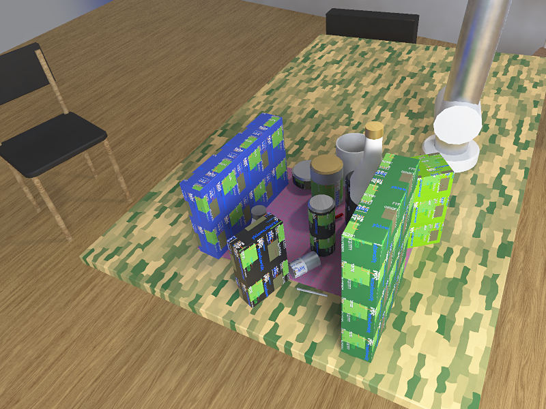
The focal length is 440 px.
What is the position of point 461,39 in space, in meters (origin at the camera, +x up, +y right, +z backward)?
(0.345, 0.394, -0.930)

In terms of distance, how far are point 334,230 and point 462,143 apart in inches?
15.99

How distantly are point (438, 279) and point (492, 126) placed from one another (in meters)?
0.585

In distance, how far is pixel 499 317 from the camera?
1773 mm

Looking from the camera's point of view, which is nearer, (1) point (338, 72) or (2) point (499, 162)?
(2) point (499, 162)

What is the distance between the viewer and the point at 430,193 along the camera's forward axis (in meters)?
0.832

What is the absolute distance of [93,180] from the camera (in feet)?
9.018

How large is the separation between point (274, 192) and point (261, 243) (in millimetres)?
316

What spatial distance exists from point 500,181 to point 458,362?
1.662 ft

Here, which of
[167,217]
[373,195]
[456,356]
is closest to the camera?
[373,195]

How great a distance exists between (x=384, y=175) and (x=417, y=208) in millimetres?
232

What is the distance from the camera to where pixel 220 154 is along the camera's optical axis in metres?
0.911

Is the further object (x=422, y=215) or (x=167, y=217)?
(x=167, y=217)

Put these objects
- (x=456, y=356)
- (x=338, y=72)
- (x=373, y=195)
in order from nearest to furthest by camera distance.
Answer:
(x=373, y=195) → (x=456, y=356) → (x=338, y=72)

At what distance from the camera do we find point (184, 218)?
42.19 inches

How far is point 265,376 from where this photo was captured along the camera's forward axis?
168.8cm

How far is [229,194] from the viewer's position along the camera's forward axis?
91.5 centimetres

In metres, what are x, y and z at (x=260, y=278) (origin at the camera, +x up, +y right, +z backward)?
(-0.137, -0.023, -0.825)

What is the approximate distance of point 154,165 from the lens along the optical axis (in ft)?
9.217

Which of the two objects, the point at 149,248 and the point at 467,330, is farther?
the point at 149,248

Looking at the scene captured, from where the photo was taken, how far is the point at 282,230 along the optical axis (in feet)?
2.636

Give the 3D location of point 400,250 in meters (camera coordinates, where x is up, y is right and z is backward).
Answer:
(-0.076, 0.213, -0.739)

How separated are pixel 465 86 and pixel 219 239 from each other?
24.79 inches
